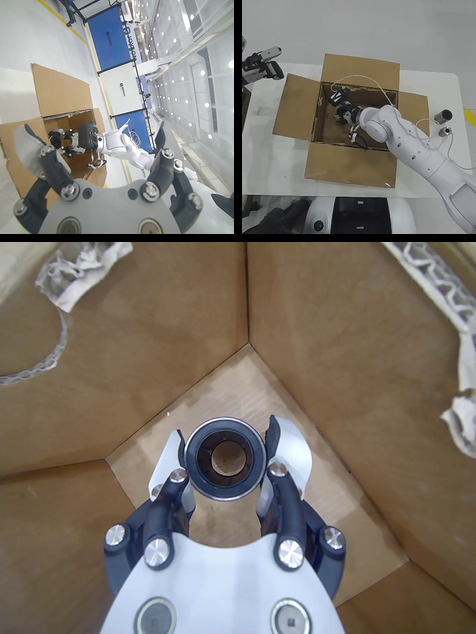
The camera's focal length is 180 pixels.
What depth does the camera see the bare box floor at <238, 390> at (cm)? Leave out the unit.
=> 18.8
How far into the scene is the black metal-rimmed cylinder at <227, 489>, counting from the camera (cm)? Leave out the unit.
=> 9.9
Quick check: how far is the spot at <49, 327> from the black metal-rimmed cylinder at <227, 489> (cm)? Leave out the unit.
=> 10.7
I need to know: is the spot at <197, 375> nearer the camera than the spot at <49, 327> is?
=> no
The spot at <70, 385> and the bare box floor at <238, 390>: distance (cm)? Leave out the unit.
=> 13.6
